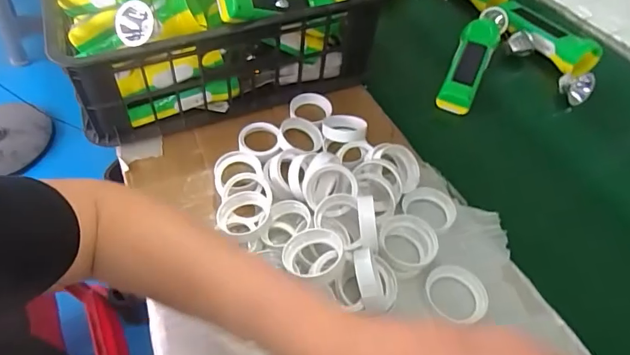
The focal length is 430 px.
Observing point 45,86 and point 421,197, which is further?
point 45,86

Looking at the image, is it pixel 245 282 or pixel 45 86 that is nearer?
pixel 245 282

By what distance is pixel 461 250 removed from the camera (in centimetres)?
46.5

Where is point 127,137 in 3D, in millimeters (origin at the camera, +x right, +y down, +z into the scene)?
(-234, -49, 509)

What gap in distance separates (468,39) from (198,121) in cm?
40.9

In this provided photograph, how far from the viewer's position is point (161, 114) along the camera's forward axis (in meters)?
0.510

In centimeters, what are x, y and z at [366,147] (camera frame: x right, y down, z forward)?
(5.6, -3.6, 50.2)

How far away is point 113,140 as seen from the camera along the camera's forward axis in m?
0.505

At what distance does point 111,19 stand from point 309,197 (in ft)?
0.990

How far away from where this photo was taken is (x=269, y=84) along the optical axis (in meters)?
0.568

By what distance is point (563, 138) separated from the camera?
0.637 metres

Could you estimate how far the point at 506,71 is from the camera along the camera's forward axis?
710mm

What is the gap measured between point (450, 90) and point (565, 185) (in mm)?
199

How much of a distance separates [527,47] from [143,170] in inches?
22.53

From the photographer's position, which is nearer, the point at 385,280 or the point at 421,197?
the point at 385,280

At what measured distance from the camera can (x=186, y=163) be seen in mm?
502

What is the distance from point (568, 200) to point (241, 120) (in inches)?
17.26

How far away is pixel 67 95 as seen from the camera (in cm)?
177.5

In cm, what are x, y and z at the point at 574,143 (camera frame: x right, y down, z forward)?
(34.6, -4.9, 63.4)

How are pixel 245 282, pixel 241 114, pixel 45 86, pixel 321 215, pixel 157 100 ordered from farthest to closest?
1. pixel 45 86
2. pixel 241 114
3. pixel 157 100
4. pixel 321 215
5. pixel 245 282

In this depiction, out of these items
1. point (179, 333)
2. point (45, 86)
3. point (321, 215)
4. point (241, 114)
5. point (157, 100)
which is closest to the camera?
point (179, 333)

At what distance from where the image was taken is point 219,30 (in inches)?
17.36
